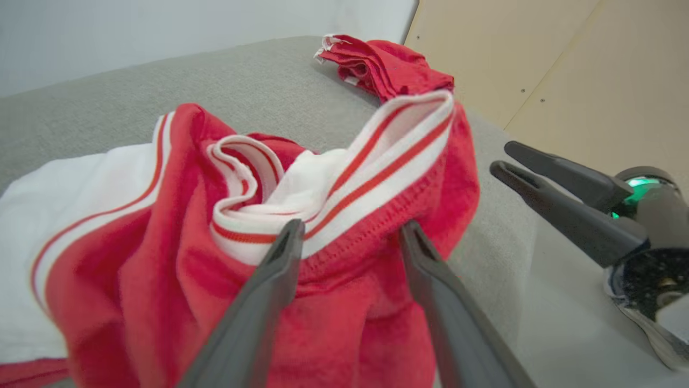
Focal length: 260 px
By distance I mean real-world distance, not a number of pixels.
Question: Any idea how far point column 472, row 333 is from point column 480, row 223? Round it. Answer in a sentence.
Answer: The distance of point column 472, row 333 from point column 480, row 223 is about 22 centimeters.

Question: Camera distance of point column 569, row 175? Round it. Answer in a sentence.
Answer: From the lens, point column 569, row 175 is about 17 centimeters away.

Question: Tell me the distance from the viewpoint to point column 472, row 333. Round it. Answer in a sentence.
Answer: The depth of point column 472, row 333 is 6 centimeters.

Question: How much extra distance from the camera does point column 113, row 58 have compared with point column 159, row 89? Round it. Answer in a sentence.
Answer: How much farther point column 113, row 58 is than point column 159, row 89 from the camera: 11 centimeters.

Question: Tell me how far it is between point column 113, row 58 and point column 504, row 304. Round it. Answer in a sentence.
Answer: The 3D distance between point column 113, row 58 and point column 504, row 304 comes to 59 centimeters.

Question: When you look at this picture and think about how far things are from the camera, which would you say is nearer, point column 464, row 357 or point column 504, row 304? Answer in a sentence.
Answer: From the camera's viewpoint, the closer of point column 464, row 357 and point column 504, row 304 is point column 464, row 357.

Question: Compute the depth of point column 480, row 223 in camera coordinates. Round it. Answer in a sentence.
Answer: The scene depth at point column 480, row 223 is 26 centimeters.

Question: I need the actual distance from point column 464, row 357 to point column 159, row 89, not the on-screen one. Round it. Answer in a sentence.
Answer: In the real scene, point column 464, row 357 and point column 159, row 89 are separated by 35 centimeters, point to point.

